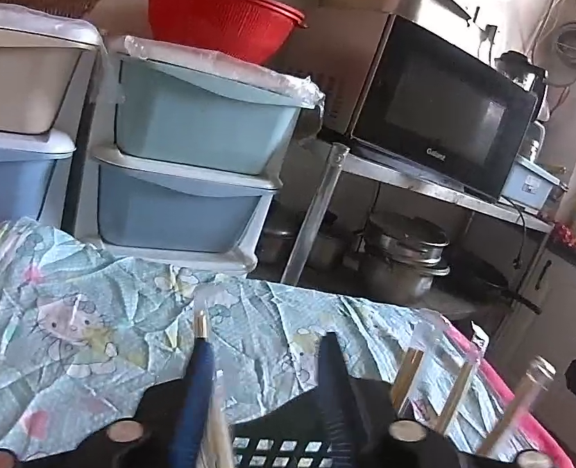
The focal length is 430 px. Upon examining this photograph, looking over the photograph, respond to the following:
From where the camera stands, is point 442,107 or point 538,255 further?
point 538,255

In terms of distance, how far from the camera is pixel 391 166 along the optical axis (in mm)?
810

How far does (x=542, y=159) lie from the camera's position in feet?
5.415

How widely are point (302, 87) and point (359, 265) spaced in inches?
23.68

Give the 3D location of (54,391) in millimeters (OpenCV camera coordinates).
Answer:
(-199, 135, 310)

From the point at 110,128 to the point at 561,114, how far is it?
1.847 m

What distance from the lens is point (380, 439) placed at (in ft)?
0.242

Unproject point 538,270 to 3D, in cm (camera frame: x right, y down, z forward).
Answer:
(98.6, 13.2, 147.3)

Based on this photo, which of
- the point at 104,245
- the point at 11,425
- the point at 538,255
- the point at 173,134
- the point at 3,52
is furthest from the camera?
the point at 538,255

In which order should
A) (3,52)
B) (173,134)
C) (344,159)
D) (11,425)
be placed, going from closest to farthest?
(11,425), (3,52), (173,134), (344,159)

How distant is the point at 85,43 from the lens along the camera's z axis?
0.499 metres

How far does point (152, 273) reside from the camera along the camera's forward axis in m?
0.559

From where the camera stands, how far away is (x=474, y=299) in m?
1.401

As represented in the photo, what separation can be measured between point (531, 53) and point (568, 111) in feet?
1.011

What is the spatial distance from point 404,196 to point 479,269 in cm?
40.7

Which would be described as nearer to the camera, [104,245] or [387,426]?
[387,426]

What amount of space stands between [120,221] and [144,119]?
176 millimetres

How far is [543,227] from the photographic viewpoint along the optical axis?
1382mm

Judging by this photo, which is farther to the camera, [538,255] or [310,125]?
[538,255]

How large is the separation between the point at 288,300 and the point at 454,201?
0.556 m

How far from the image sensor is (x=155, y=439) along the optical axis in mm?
71

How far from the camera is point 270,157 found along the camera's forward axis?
2.401 ft

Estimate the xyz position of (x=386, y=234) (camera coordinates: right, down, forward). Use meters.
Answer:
(0.247, 0.000, 1.052)
